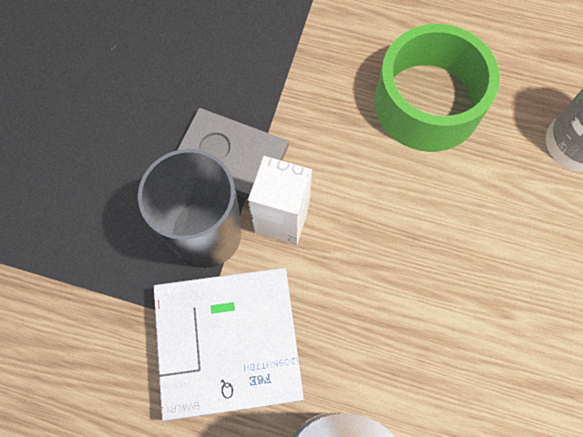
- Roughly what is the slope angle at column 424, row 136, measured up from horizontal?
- About 90°
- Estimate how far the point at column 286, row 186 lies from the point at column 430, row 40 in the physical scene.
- About 19.2 cm
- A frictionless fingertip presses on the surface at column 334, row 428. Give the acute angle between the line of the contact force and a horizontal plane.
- About 25°
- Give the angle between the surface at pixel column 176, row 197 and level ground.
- About 87°
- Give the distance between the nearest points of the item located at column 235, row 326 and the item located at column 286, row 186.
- About 2.6 cm
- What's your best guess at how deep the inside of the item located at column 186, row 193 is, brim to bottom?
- About 8.6 cm
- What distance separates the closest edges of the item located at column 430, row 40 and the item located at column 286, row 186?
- About 9.4 cm
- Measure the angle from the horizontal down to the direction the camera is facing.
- About 72°
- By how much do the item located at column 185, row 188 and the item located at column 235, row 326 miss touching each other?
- About 1.3 cm
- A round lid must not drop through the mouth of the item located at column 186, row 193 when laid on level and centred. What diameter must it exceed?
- About 5.8 cm
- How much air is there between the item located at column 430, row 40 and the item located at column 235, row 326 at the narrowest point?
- About 14.9 cm
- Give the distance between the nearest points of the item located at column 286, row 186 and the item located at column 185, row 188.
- About 0.8 cm
